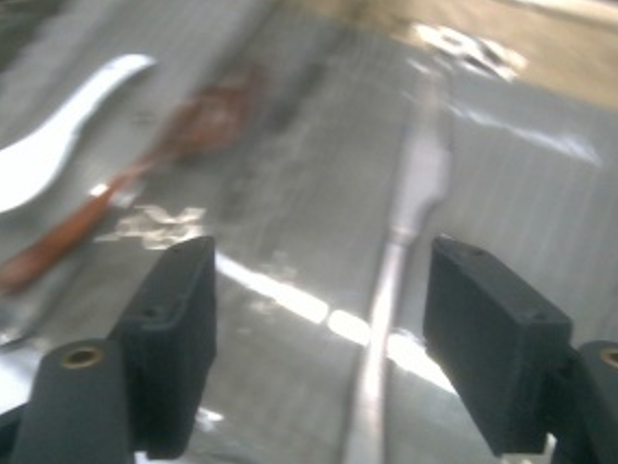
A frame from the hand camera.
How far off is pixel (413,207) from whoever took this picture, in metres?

0.239 metres

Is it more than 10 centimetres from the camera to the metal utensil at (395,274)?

Yes

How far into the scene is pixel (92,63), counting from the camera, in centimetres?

29.1 centimetres

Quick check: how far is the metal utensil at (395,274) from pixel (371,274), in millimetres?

11 millimetres

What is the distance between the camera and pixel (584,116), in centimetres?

25.3 centimetres

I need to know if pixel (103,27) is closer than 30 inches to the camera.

Yes

